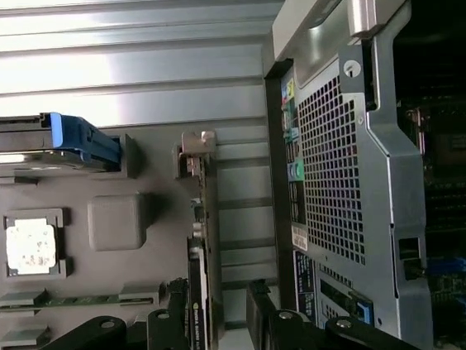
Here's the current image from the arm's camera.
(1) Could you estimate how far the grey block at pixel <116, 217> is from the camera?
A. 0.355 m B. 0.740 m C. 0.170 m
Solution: C.
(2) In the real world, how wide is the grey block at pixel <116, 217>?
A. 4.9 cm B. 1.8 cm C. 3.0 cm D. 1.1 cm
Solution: C.
